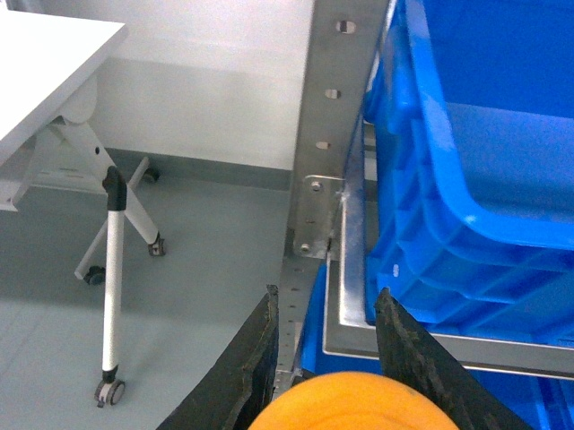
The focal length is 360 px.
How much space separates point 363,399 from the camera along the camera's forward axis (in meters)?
0.064

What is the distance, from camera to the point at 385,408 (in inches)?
2.49

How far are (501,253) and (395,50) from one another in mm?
168

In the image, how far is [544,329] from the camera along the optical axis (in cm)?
26.3

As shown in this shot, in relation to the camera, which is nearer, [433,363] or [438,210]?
[433,363]

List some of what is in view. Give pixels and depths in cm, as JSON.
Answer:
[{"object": "yellow button", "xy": [350, 406], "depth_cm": 6.3}]

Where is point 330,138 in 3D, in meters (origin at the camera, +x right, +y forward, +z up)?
(0.033, 0.310, 0.075)

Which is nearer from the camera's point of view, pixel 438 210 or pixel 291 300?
pixel 438 210

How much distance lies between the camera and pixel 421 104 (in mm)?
203

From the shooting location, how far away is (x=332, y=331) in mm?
306

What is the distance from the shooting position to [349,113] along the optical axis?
290 mm

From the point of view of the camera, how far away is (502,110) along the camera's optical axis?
465 millimetres

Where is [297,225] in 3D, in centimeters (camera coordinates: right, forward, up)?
(0.5, 39.6, 0.0)

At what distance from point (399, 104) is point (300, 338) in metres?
0.501

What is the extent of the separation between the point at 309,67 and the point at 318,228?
17.9 cm

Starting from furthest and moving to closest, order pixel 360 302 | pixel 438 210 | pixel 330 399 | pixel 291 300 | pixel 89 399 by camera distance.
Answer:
1. pixel 89 399
2. pixel 291 300
3. pixel 360 302
4. pixel 438 210
5. pixel 330 399

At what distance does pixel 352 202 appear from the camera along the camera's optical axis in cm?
35.0

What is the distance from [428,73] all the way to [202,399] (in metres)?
0.219
